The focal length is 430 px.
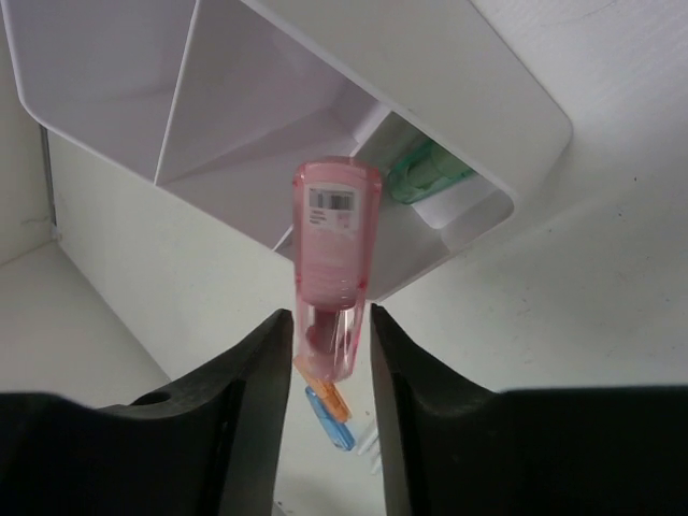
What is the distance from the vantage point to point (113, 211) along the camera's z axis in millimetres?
526

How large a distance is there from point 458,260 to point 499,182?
0.400ft

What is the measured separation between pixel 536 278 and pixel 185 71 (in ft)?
0.602

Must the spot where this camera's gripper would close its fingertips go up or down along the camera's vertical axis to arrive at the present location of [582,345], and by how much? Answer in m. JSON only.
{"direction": "down", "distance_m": 0.025}

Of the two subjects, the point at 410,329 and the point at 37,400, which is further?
the point at 410,329

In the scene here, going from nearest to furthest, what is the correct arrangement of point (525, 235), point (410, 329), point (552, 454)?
point (552, 454)
point (525, 235)
point (410, 329)

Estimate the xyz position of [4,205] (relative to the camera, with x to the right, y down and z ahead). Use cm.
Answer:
(-52.8, -8.6, 64.9)

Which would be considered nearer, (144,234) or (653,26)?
(653,26)

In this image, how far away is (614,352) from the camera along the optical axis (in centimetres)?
21.0

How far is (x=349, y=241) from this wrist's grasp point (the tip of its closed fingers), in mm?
36

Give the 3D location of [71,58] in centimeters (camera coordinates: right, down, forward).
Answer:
(-9.6, -7.1, 14.7)

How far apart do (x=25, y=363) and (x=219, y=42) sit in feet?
2.843

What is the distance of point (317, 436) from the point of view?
0.503 m

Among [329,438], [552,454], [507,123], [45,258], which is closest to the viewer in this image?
[552,454]

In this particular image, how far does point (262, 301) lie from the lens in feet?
1.340

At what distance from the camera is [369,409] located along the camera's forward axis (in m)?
0.392

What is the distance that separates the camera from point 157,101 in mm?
183

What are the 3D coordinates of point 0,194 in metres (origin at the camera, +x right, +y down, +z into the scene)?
(-0.509, -0.099, 0.619)

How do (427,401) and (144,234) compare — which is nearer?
(427,401)

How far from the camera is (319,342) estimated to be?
144mm

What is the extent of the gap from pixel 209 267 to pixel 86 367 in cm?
53.5

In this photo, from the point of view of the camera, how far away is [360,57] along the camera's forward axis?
0.367 feet

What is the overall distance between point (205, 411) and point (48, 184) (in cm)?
72.9

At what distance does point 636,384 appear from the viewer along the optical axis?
21.2cm

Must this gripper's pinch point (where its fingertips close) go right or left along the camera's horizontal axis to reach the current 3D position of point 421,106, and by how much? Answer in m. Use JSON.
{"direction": "right", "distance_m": 0.026}

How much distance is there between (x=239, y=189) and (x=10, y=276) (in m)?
0.844

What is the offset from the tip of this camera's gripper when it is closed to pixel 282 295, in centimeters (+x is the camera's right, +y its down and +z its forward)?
(-5.2, 1.1, 23.2)
